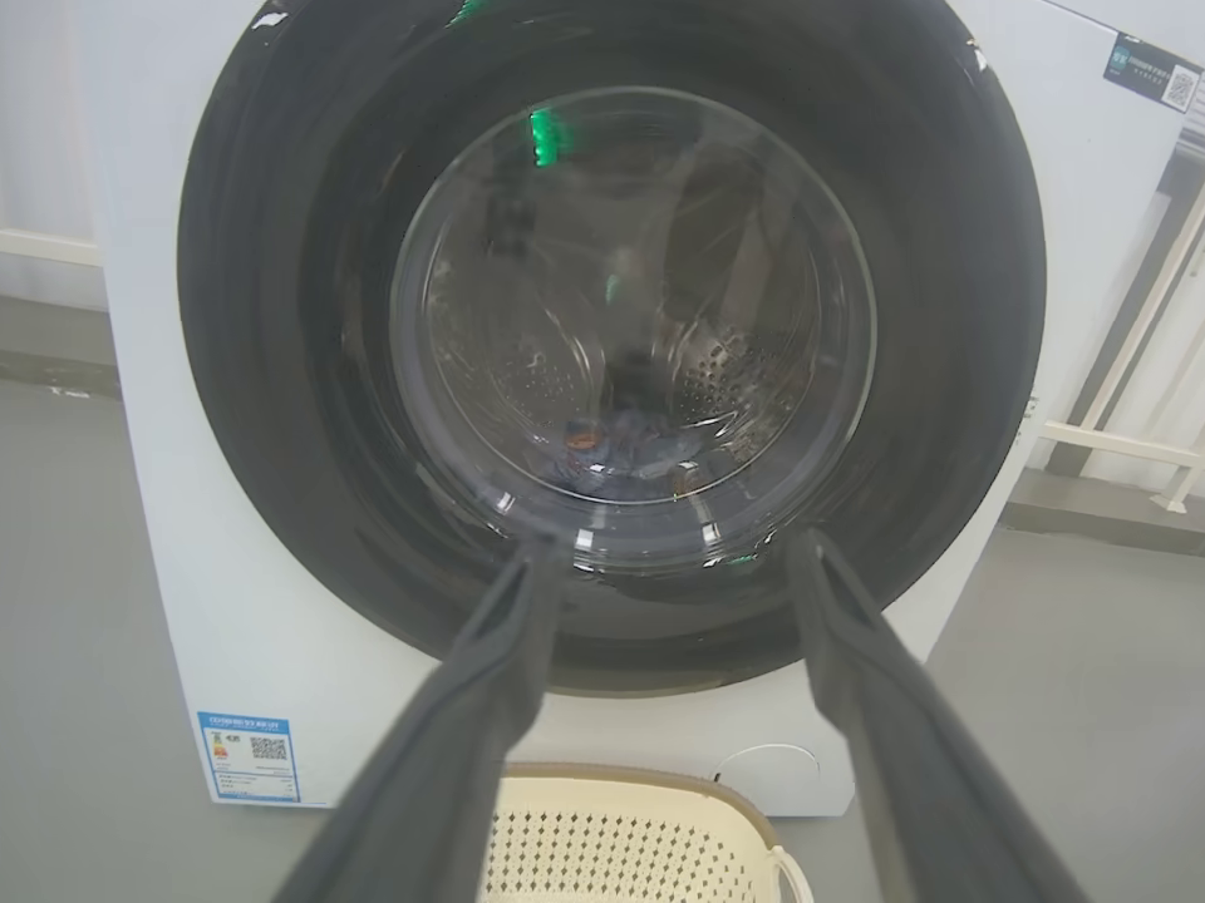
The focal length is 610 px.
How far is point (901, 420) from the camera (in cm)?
39.1
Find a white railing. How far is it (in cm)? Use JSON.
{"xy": [33, 242], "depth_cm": 82.9}
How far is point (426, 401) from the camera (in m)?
0.384
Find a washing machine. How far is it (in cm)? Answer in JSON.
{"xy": [613, 274], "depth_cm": 38.3}
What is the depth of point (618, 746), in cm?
51.7
